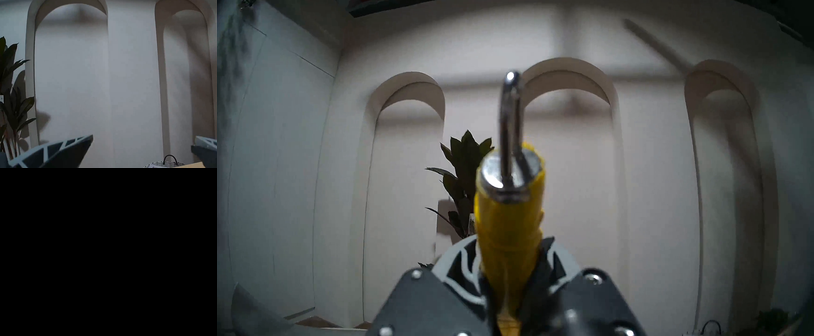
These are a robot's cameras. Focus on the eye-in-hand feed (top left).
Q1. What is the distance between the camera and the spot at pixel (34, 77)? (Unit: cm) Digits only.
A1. 171.3

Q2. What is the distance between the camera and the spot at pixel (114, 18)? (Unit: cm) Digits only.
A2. 159.1

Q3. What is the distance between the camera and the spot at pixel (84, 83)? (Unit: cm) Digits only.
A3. 172.0

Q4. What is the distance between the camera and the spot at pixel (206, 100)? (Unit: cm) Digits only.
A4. 173.4

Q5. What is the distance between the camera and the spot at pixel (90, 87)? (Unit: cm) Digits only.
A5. 171.8

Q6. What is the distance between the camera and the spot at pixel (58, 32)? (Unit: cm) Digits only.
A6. 175.9

